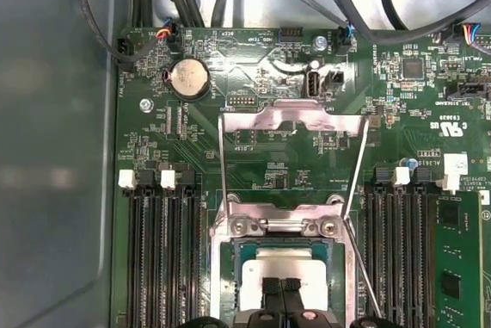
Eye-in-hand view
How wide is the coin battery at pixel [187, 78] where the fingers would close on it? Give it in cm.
2.2
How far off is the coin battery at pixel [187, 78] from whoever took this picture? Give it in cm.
18.0
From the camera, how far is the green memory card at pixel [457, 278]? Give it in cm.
15.8
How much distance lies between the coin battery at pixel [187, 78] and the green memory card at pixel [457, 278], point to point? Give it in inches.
6.5
